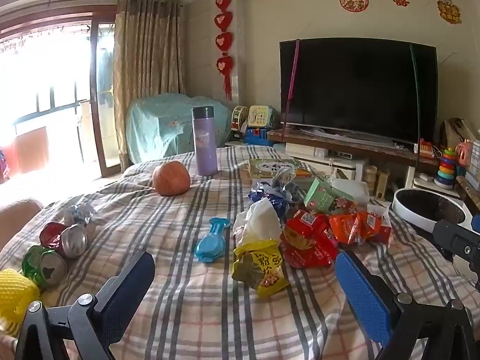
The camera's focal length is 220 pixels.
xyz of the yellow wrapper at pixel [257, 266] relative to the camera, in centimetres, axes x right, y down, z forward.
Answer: [1.3, 8.7, 24.0]
